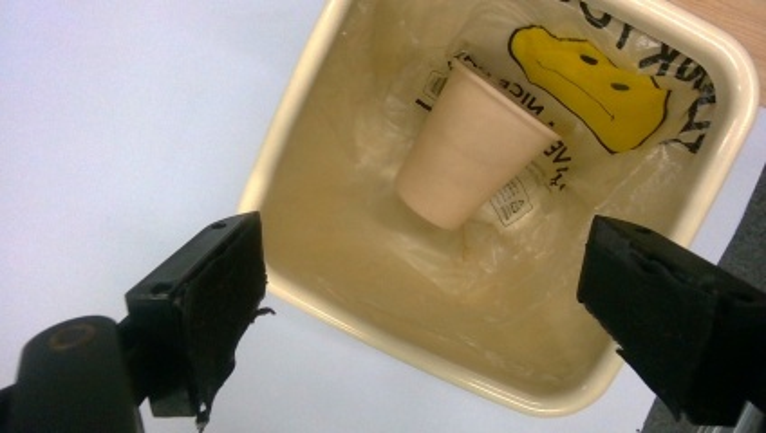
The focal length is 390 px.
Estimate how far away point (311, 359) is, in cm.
30.0
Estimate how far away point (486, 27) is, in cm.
19.7
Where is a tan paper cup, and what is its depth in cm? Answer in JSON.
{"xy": [483, 138], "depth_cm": 20.7}
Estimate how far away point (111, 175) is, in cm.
29.9
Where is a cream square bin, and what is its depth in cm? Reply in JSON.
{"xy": [674, 24], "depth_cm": 13.8}
